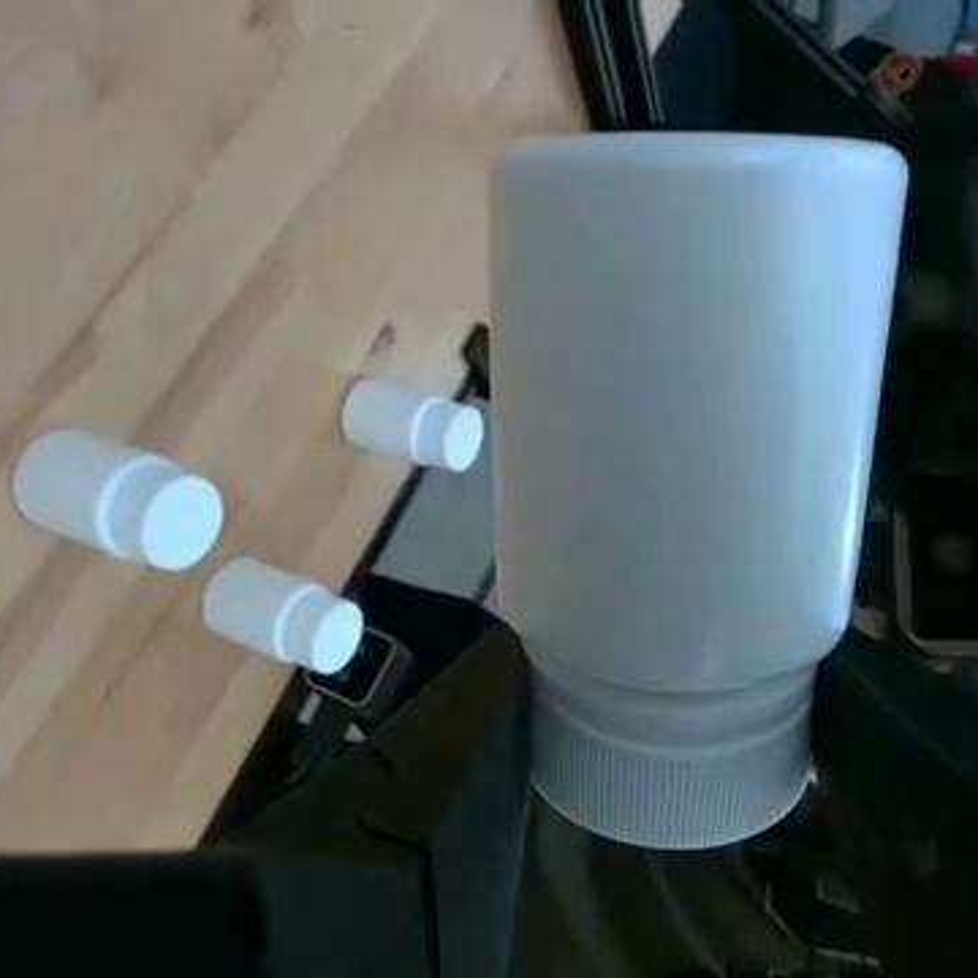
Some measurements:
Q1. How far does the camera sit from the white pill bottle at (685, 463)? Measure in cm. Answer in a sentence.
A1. The range from the camera to the white pill bottle at (685, 463) is 8.0 cm.

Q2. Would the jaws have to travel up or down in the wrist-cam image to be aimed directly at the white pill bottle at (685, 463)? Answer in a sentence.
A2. For the fingers to point right at the white pill bottle at (685, 463), the wrist-cam view says move up.

